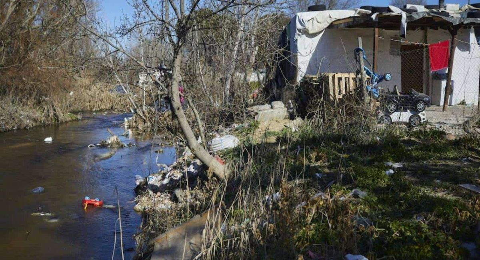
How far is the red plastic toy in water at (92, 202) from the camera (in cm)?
742.2
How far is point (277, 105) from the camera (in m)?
11.492
